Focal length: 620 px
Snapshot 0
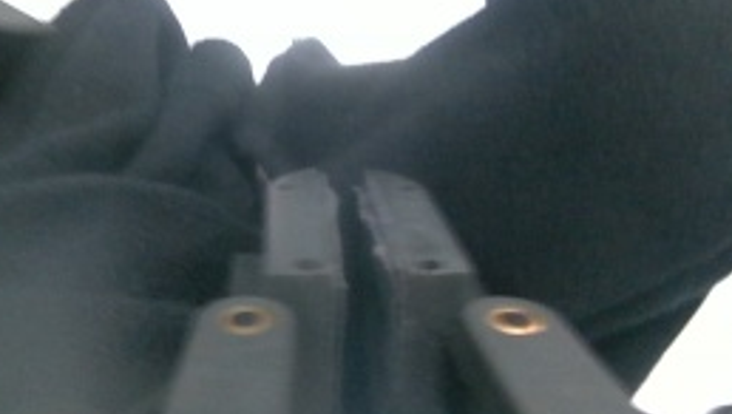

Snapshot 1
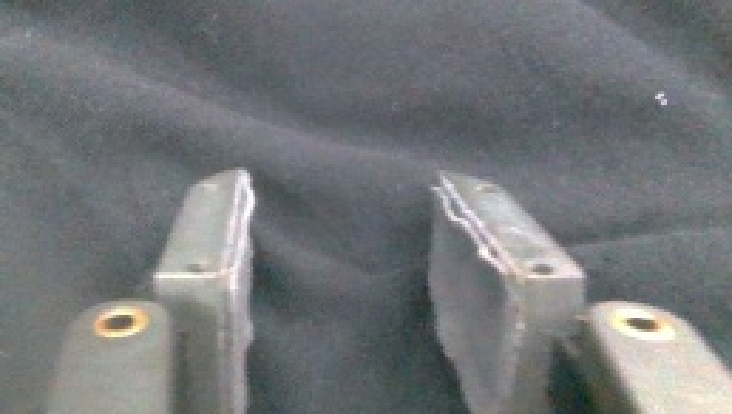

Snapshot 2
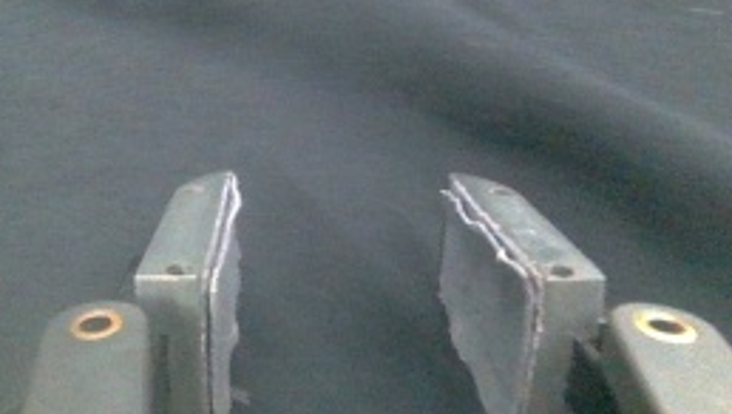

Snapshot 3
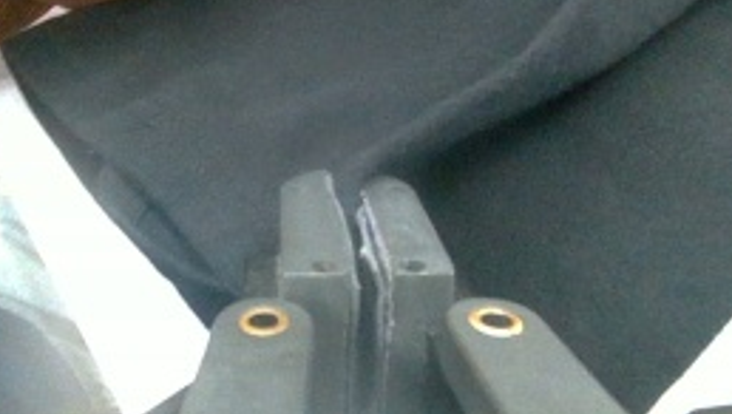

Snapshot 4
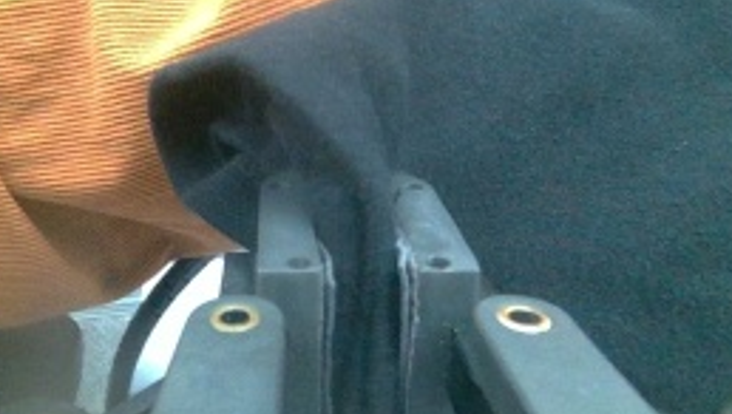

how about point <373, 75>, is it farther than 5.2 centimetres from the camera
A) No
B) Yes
B

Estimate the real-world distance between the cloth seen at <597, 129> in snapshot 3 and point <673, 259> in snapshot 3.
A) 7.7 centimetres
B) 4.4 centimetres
B

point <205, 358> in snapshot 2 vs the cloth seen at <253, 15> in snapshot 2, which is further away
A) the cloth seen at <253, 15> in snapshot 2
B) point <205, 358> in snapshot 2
A

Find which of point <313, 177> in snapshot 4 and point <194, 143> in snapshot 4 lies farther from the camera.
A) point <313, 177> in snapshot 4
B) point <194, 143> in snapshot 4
B

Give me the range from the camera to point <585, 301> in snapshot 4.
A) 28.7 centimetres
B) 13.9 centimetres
B

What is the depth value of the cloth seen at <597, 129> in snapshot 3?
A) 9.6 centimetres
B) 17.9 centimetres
B

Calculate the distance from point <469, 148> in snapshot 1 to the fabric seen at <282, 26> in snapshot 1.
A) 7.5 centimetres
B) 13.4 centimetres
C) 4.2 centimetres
C

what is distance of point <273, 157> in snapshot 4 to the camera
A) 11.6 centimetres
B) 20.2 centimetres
A

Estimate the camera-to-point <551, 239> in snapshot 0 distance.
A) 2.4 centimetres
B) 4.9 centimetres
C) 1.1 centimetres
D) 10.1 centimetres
D

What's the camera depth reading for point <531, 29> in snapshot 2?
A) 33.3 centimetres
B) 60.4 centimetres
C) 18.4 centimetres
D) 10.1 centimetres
C

